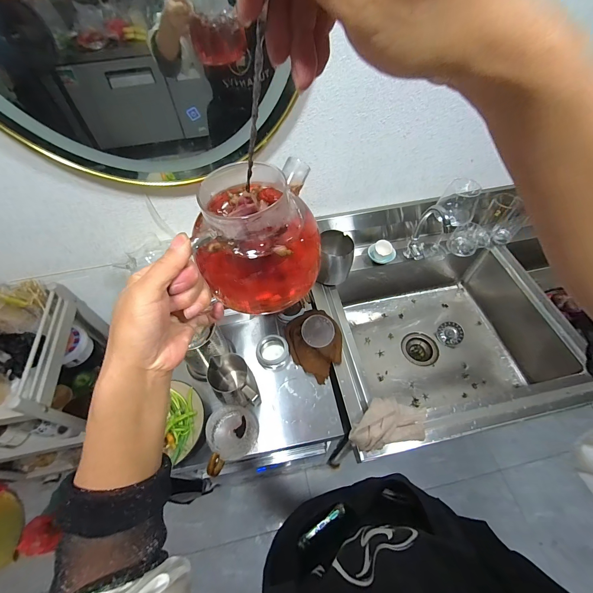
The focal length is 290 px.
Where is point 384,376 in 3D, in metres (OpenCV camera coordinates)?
(0.262, 0.239, 0.871)

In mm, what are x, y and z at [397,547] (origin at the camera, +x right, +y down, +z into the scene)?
(86, 215, 251)

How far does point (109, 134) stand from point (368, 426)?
8.302 feet

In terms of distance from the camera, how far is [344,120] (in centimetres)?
62.2

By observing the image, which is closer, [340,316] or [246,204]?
[246,204]

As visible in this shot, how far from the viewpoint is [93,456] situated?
0.220 metres

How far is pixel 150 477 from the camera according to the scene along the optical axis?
0.801ft

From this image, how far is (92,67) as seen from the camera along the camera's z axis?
1.834 metres

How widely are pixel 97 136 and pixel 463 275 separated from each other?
2449mm

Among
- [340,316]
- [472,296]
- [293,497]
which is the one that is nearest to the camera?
[340,316]

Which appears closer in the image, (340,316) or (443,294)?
(340,316)

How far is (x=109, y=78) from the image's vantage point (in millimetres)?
1922

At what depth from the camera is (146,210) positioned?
0.687 metres

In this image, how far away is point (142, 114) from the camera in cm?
213.7

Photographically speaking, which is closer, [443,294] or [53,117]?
[443,294]

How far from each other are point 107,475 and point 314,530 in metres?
0.310

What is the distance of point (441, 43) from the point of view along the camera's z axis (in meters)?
0.110

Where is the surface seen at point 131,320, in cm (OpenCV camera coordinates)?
(-11.6, 1.7, 20.5)

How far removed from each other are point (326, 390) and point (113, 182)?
0.640m

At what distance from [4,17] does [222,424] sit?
236.0cm

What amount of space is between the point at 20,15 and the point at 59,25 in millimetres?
240

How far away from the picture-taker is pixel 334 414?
635mm

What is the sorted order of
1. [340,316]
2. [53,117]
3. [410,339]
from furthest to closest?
1. [53,117]
2. [410,339]
3. [340,316]
